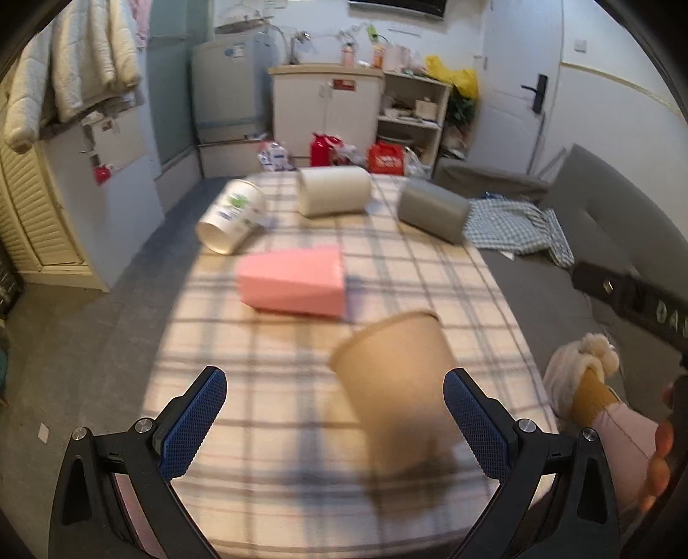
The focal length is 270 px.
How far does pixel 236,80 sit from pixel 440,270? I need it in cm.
The distance is about 179.3 centimetres.

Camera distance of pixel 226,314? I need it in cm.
Depth: 25.6 centimetres.

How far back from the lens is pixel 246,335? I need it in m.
I'd estimate 0.242 metres.

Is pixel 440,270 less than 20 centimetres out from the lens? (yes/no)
No

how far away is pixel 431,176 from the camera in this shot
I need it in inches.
Somewhere near 72.7 inches.

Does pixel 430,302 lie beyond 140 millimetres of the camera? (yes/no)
Yes

